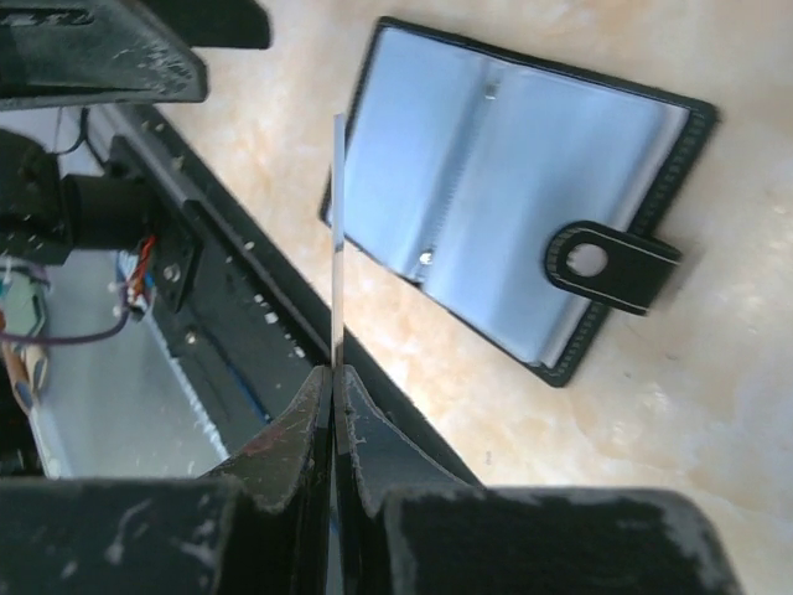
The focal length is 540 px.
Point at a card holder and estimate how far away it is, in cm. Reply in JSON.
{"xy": [521, 155], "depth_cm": 19.9}
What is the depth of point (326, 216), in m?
0.29
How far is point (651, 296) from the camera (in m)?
0.16
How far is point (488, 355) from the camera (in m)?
0.22
